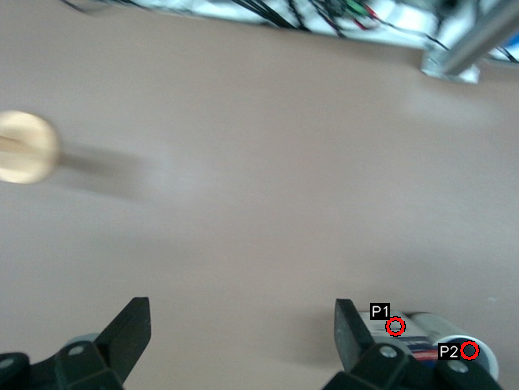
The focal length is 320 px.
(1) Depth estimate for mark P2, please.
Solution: Approx. 40.4 cm.
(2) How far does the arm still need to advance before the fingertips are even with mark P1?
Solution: Approx. 26.0 cm.
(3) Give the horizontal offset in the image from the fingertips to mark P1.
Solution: 19.6 cm right.
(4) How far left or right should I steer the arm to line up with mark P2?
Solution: 27.9 cm right.
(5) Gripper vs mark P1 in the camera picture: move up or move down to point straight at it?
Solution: Down.
